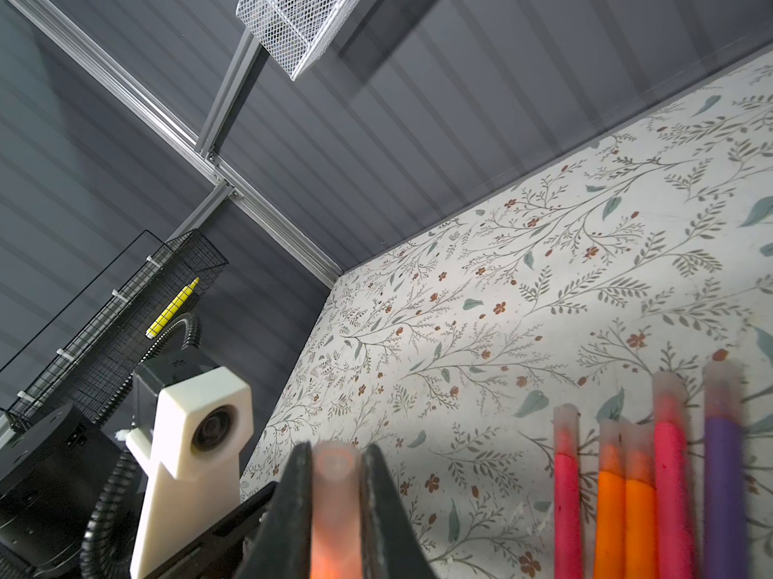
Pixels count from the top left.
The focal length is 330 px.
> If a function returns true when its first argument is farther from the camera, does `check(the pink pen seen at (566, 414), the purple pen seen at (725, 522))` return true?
yes
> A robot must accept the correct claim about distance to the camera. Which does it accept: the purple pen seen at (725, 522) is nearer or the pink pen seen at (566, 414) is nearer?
the purple pen is nearer
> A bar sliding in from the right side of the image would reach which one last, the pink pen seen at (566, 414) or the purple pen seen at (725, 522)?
the pink pen
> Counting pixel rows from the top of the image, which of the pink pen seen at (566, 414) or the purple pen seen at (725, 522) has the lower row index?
the pink pen
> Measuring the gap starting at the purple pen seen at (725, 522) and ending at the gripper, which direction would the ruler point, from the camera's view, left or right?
left
